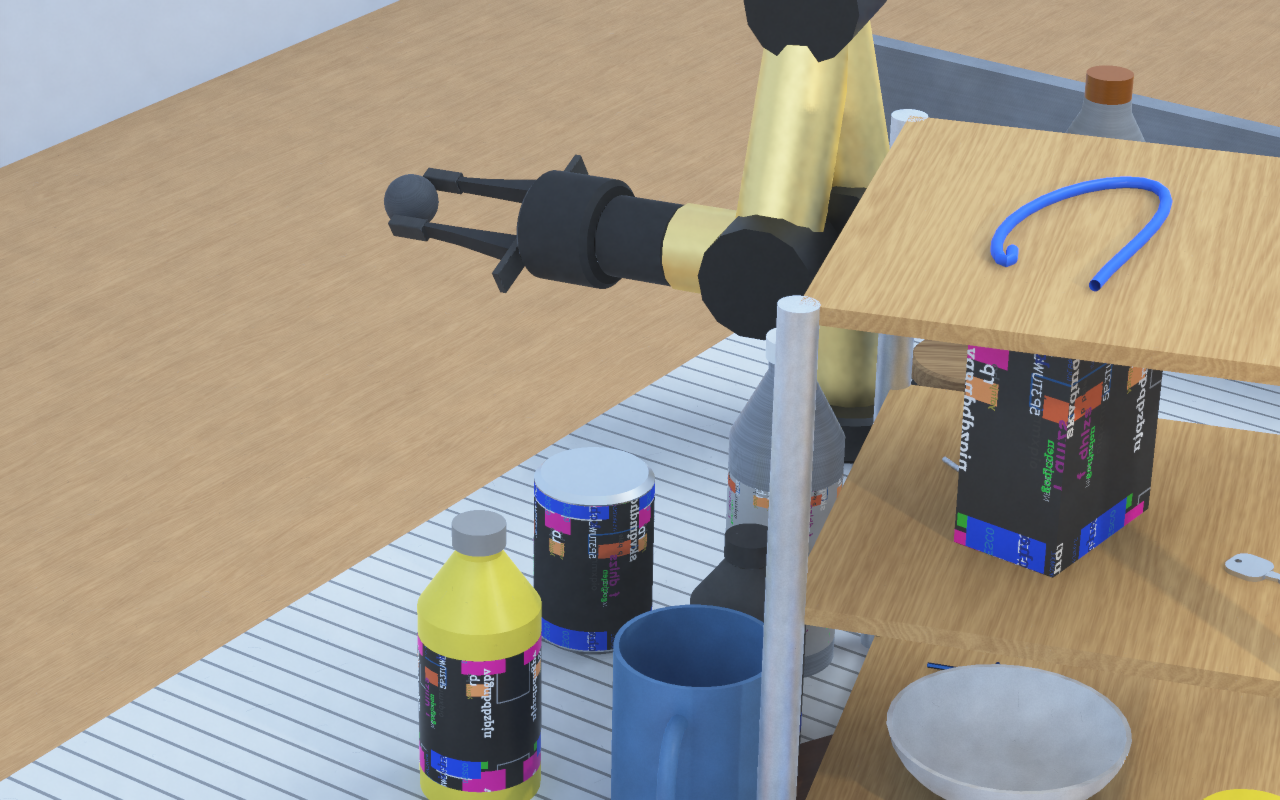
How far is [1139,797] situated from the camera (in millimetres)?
1681

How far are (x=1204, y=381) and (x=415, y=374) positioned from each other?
1727 millimetres

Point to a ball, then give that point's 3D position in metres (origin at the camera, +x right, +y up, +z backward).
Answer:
[411, 197], at (-0.165, 0.146, -2.140)

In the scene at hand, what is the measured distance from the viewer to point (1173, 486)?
165.9 cm

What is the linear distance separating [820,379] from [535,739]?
487 millimetres

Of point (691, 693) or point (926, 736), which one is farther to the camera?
point (926, 736)

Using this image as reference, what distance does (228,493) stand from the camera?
136.95 inches

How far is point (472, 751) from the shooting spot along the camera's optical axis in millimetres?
1652

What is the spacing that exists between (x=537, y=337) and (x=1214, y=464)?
225.8cm

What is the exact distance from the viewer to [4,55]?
14.263ft

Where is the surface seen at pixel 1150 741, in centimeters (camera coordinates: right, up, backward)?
(29.8, -19.9, -173.5)

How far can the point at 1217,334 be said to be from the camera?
1434mm

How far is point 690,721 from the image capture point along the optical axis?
159.2 centimetres

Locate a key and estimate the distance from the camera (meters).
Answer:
[1251, 568], 1.568 meters

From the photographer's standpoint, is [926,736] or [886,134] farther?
[886,134]

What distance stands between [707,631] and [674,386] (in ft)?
1.74

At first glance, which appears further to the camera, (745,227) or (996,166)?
(745,227)

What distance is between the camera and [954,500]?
1.64 meters

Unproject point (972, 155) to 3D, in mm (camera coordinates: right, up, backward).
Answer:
(184, 135, -1645)
